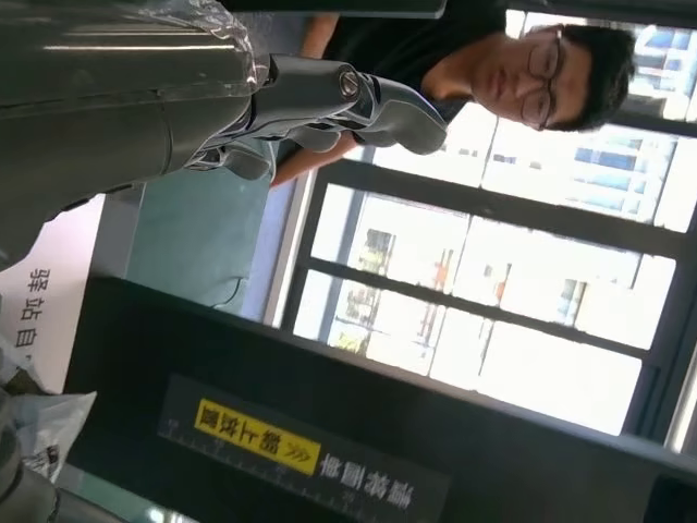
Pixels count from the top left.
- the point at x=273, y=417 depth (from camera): 30.2 cm
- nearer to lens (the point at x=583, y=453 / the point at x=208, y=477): The point at x=583, y=453
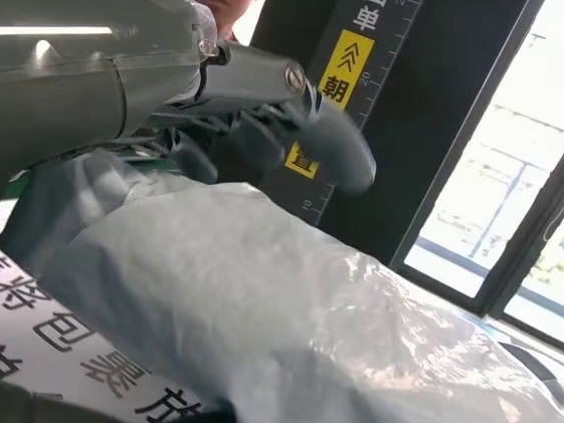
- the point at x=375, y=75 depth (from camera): 25.1 cm
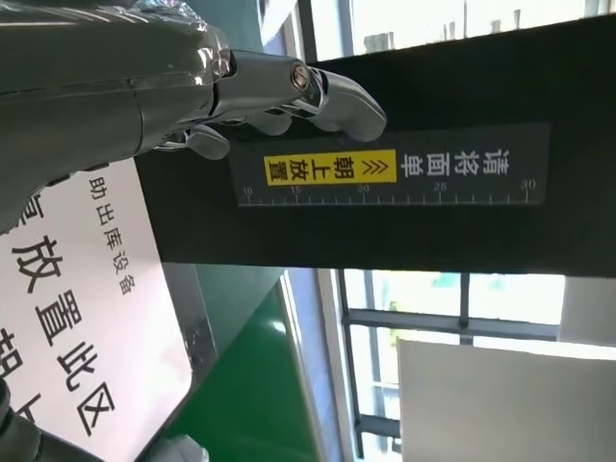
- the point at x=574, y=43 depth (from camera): 20.9 cm
